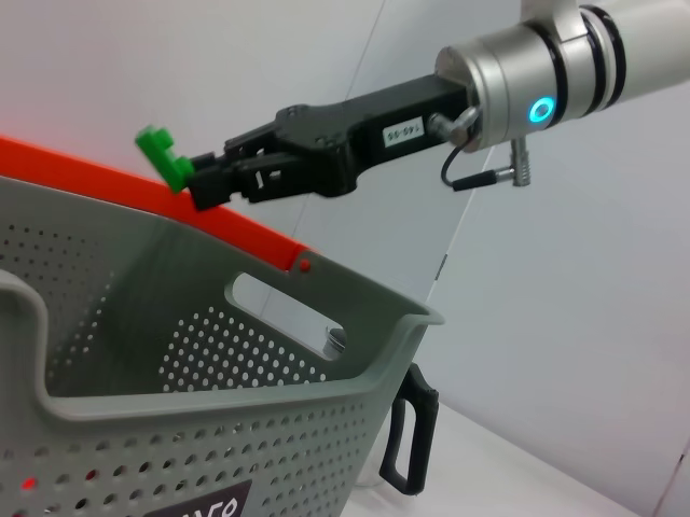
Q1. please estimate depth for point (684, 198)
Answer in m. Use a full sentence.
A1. Looking through the camera, point (684, 198) is about 0.827 metres away.

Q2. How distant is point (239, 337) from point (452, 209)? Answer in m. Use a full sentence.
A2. distance from point (452, 209) to point (239, 337) is roughly 0.532 metres

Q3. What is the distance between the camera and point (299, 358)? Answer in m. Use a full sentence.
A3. From the viewpoint of this photo, point (299, 358) is 0.460 metres away.

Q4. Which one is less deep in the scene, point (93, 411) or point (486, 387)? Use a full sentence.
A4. Looking at point (93, 411) and point (486, 387), the camera sits closer to point (93, 411).

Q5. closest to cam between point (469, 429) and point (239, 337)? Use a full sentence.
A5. Point (469, 429) and point (239, 337) differ in depth, and the closer of them is point (239, 337).

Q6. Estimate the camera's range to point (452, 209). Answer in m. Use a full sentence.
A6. Seen from the camera, point (452, 209) lies at a depth of 0.942 metres.

